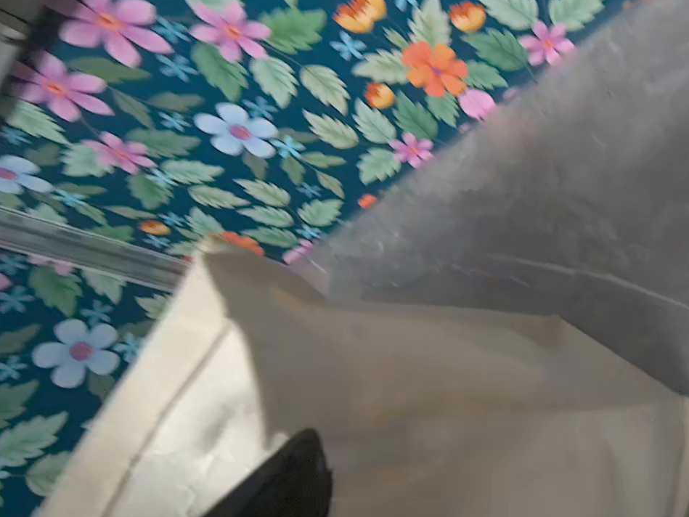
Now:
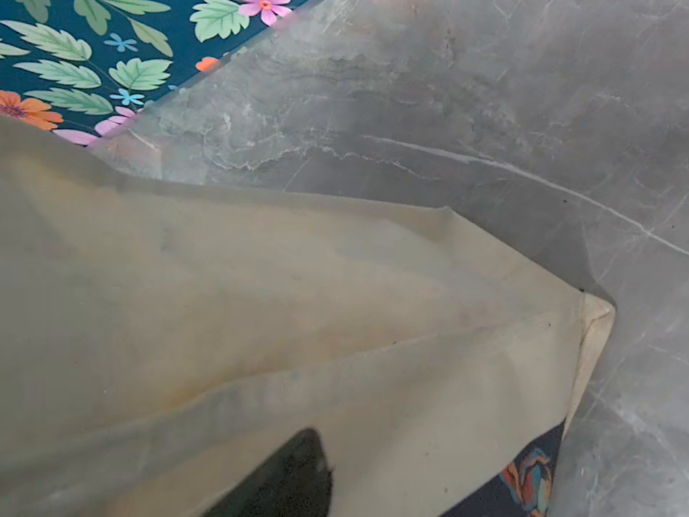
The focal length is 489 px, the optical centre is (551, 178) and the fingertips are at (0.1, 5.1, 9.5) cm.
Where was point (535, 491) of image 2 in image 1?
out of view
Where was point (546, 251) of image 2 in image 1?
[646, 356]
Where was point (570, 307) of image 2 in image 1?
[668, 406]
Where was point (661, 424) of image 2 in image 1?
out of view
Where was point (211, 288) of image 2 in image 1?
[386, 361]
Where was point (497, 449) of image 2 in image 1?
out of view
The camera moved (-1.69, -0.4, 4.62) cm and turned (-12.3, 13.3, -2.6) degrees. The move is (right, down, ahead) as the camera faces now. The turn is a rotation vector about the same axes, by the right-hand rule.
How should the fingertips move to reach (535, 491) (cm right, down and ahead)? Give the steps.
In image 1: out of view, so can't triangulate
Depth ≈ 23.0 cm
Right of the camera ≈ -0.8 cm
Down from the camera ≈ 13.8 cm
From the fingertips = (right, down, depth) − fingertips = (-0.8, 13.8, 23.0) − (0.1, 5.1, 9.5) = (-0.9, 8.7, 13.5) cm
Between the fingers? no
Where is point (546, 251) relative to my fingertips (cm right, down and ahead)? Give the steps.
In image 1: (646, 356)
Lens distortion: small
Corrected for the turn = (646, 356) rotated by (12.3, -13.3, 2.6) degrees = (524, 243)
Shift in x = 524 − 546 = -22 px
Pixels from centre = 524 − 551 = -27 px
Depth = (focal length × move right − pixels from centre × move ahead) / shift = (489 × (-1.69) − (-27) × 4.62) / (-22) = (-826.41 − (-124.74)) / (-22) = -701.67 / (-22) = 31.9 cm
Right of the camera ≈ -0.4 cm
Down from the camera ≈ 4.4 cm
From the fingertips = (right, down, depth) − fingertips = (-0.4, 4.4, 31.9) − (0.1, 5.1, 9.5) = (-0.5, -0.7, 22.4) cm
Between the fingers? no
